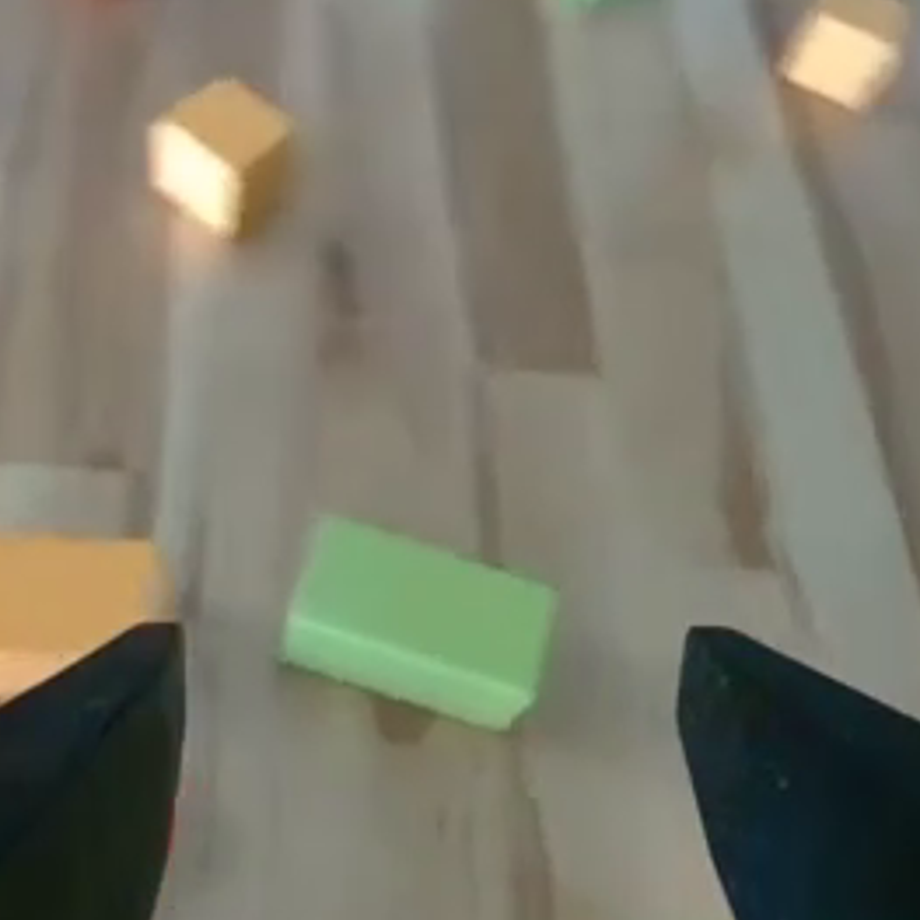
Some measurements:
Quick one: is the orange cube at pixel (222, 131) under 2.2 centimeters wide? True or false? false
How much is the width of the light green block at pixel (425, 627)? Somewhere near 3.8 centimeters.
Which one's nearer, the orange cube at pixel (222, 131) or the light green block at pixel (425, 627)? The light green block sits closer.
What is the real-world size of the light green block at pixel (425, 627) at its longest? It comes to about 6.1 centimeters.
